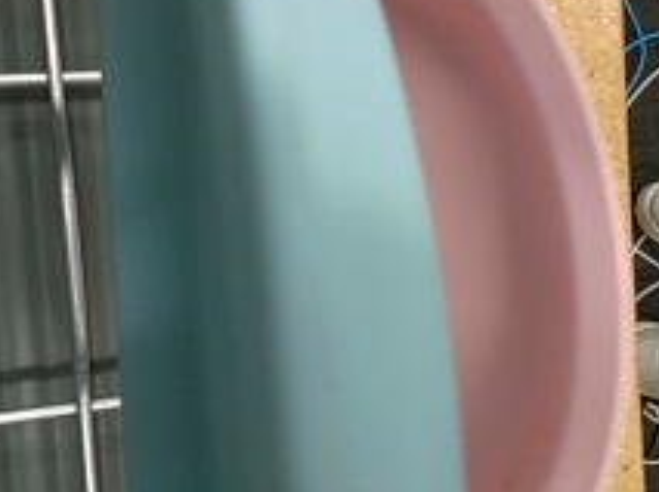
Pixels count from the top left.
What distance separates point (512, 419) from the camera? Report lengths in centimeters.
About 18.7 cm
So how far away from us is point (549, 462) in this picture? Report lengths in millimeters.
About 166 mm
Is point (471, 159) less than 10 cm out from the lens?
No
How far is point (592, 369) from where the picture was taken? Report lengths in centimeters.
About 15.3 cm
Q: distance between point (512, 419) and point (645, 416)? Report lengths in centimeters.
About 120.1 cm
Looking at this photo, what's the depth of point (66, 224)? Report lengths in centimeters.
About 24.8 cm
